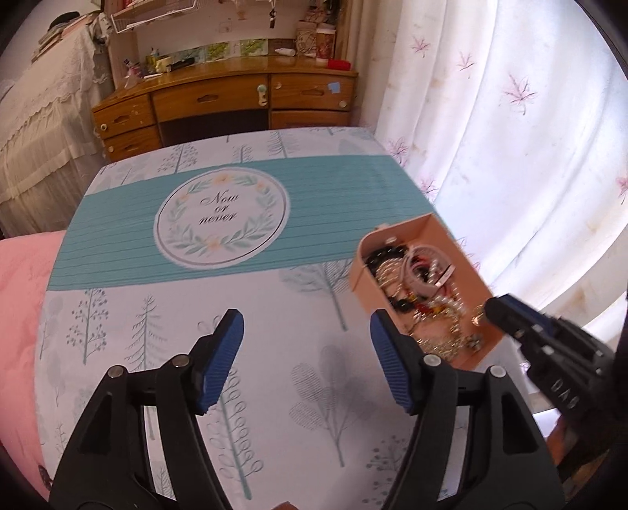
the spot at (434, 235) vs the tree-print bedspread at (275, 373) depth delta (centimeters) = 8
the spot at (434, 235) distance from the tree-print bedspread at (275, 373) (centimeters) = 25
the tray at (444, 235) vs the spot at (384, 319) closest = spot at (384, 319)
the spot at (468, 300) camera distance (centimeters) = 24
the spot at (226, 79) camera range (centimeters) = 72
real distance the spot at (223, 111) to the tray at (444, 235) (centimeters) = 93
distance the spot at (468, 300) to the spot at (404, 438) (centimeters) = 18
